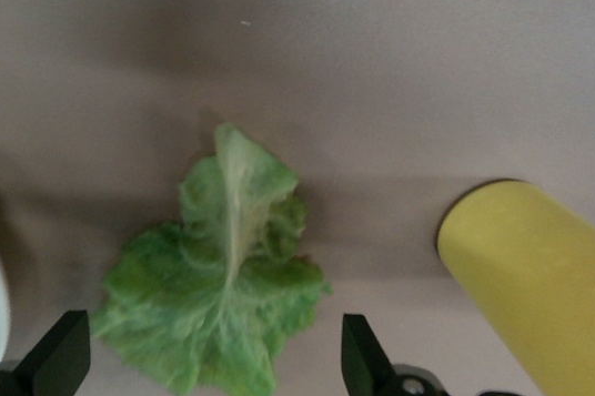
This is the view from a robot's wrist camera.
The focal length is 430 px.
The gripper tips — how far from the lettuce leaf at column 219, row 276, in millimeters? About 47 millimeters.
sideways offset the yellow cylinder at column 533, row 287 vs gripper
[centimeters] Right 12.4 centimeters.
